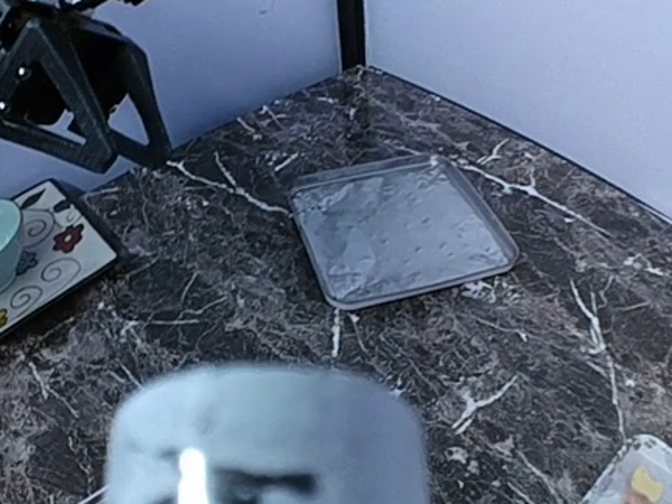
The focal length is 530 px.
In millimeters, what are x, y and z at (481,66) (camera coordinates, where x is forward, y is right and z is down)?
(660, 196, -243)

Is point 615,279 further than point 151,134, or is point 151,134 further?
point 615,279

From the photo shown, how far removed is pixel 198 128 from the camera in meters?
0.694

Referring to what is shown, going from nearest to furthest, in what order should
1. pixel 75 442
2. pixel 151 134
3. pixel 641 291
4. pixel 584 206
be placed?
pixel 151 134 < pixel 75 442 < pixel 641 291 < pixel 584 206

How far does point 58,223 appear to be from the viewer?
52.4cm

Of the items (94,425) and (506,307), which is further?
(506,307)

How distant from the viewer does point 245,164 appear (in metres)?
0.606

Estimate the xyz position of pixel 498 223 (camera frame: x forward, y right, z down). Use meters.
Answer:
(0.504, 0.158, -0.028)

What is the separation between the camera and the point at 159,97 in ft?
2.081

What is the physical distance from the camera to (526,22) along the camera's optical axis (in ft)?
1.880

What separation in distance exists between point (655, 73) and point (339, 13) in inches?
18.79

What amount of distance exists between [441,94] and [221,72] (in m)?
0.313

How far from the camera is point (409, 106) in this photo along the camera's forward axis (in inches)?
27.18

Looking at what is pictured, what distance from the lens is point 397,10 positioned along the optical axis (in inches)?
28.25

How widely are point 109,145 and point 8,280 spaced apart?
319 mm

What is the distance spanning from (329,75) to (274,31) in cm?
13.6

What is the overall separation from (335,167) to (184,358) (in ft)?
0.930

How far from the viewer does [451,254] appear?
48.6 cm

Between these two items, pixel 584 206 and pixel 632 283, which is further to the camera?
pixel 584 206

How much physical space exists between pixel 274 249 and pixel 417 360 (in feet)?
0.579

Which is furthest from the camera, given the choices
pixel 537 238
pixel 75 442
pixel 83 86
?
pixel 537 238

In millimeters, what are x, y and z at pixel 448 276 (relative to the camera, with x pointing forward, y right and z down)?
(465, 100, 21)

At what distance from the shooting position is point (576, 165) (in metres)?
0.619
